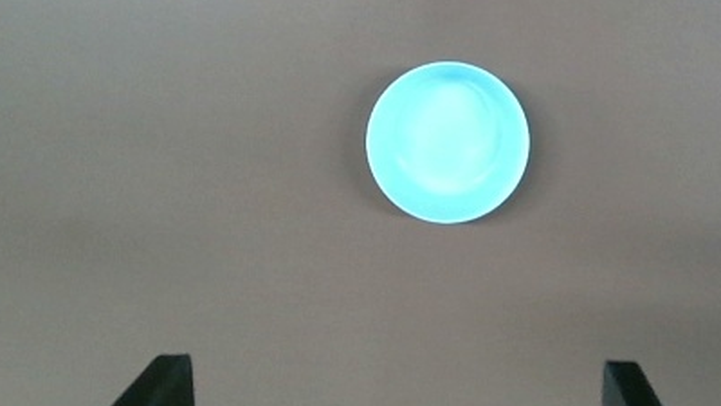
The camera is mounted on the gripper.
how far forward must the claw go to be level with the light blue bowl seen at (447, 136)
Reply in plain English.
The along-axis distance from the fingertips to the light blue bowl seen at (447, 136) works out to 39.4 centimeters.
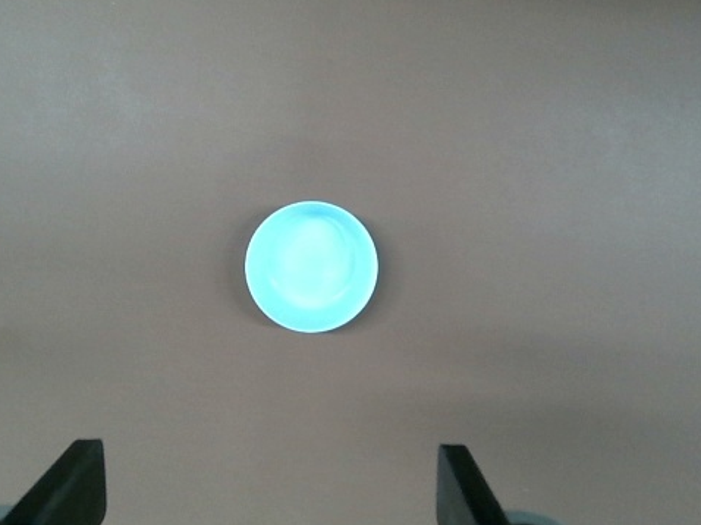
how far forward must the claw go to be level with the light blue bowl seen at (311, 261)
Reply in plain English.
The along-axis distance from the fingertips to the light blue bowl seen at (311, 261) works out to 39.4 centimeters.
